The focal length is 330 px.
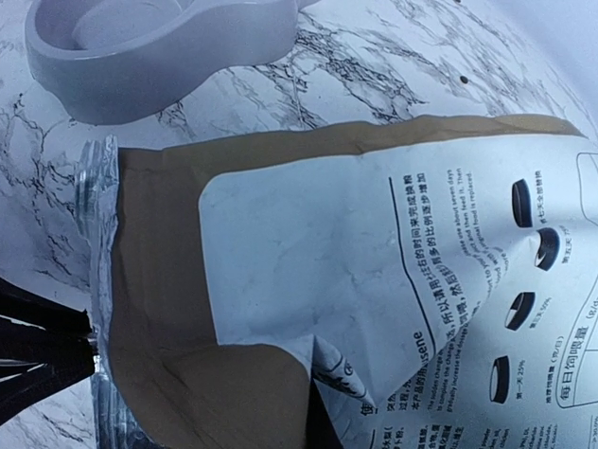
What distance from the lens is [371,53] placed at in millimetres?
251

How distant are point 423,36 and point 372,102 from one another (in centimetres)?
12.4

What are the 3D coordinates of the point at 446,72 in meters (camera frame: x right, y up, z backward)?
(0.143, 0.146, -0.270)

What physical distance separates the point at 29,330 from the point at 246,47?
21.0cm

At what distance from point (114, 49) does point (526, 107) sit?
39.8 cm

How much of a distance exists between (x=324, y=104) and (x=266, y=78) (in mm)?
47

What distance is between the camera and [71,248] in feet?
0.539

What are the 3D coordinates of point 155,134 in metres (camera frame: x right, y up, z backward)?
(-0.093, 0.059, -0.192)

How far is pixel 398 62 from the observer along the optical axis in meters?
0.256

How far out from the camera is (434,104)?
0.254m

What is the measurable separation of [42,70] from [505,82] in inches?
16.92

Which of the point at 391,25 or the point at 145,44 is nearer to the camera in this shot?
the point at 145,44

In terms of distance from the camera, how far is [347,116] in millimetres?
229

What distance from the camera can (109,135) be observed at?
7.16 inches

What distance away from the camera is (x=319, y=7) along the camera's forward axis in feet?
0.828

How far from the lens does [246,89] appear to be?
215mm

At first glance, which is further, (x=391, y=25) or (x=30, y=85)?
(x=391, y=25)

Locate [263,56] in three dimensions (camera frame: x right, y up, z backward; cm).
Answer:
(-2.6, 12.3, -21.7)

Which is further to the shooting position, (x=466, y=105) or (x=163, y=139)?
(x=466, y=105)

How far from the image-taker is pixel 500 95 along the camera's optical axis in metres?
0.286

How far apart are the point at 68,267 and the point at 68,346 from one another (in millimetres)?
96

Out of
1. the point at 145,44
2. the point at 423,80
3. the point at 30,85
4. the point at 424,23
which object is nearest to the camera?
the point at 145,44

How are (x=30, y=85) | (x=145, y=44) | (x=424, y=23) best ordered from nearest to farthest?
(x=145, y=44) < (x=30, y=85) < (x=424, y=23)
